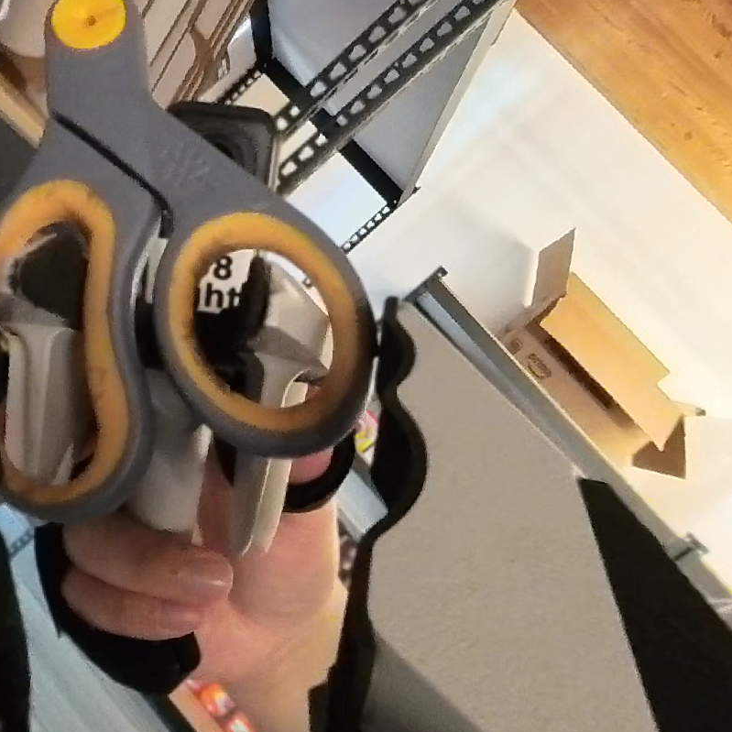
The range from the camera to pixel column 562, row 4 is three thousand three hundred eighty-one millimetres.
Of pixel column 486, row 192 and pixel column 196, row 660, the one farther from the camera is pixel column 486, row 192.
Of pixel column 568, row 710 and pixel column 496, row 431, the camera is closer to pixel column 568, row 710.
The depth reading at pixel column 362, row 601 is seventy-six millimetres.
